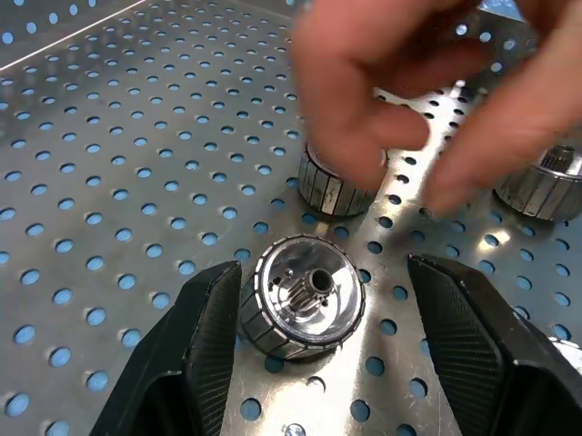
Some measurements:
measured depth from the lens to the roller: 4.3 inches.
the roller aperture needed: 1.4 inches.
